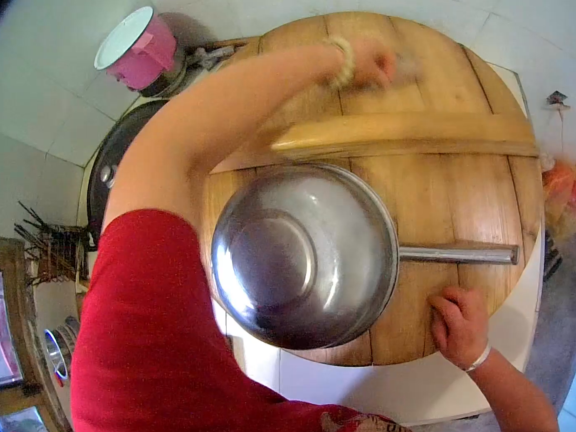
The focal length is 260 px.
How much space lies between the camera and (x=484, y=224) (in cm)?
28.3

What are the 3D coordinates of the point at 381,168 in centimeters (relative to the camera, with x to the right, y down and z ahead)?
(12.3, -6.4, 31.9)

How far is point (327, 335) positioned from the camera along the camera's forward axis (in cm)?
22.8

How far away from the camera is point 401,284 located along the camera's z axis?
0.980 feet

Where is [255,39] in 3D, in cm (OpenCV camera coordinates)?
(-7.7, -33.8, 40.4)

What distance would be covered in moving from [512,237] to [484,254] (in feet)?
0.298

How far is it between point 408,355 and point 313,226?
0.241 m

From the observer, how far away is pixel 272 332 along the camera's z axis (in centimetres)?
23.4

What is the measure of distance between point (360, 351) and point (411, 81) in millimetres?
408

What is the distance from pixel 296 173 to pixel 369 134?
0.098 m

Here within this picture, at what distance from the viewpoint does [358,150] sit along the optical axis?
319 mm

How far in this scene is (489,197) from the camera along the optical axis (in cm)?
28.5

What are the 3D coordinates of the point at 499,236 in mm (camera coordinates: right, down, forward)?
(304, 28, 276)

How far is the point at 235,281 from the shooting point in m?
0.247

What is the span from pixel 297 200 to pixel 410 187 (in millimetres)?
177

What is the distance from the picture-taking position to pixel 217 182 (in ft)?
1.187

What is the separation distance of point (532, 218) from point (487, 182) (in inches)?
4.26

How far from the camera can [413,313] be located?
289 mm
